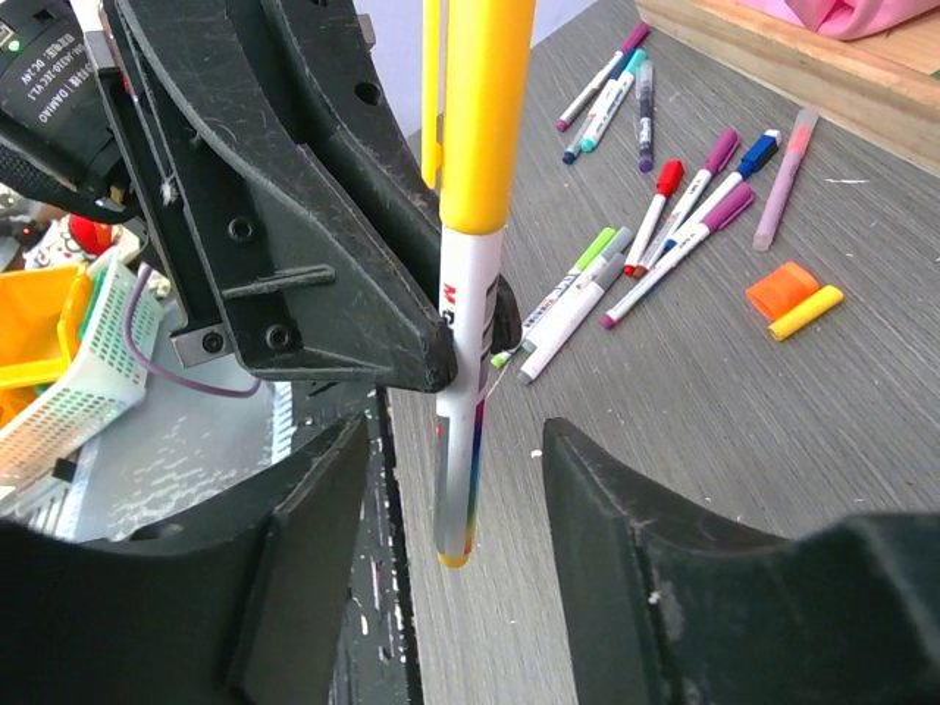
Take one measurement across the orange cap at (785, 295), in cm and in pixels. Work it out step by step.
Physical size ≈ 2.4 cm
Opposite edges: (771, 274), (794, 307)
Size in the image = sqrt((794 - 771)^2 + (307 - 274)^2) = 40 px
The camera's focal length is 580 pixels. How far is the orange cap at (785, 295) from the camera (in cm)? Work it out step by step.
Distance from the camera = focal length * physical size / size in the image = 580 * 2.4 / 40 = 34.8 cm
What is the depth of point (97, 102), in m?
0.20
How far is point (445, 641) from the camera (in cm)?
36.2
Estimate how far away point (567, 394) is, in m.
0.41
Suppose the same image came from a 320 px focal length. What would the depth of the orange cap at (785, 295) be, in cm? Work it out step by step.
Distance from the camera = focal length * physical size / size in the image = 320 * 2.4 / 40 = 19.2 cm
